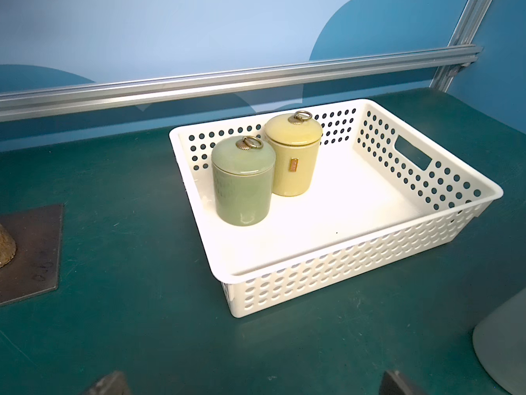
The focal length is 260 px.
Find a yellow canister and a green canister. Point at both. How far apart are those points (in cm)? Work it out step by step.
Yellow canister: at (292, 131), depth ≈ 34.4 cm
Green canister: at (242, 157), depth ≈ 30.6 cm
Gap in the image plane ≈ 7.6 cm
Depth gap = 34.4 - 30.6 = 3.8 cm
Total distance = √(gap in the image plane² + depth gap²) = √(7.6² + 3.8²) = 8.5 cm
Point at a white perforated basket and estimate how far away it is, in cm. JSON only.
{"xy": [378, 209], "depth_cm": 37.9}
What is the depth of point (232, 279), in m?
0.209
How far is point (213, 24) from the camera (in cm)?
46.3
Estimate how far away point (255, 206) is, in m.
0.335
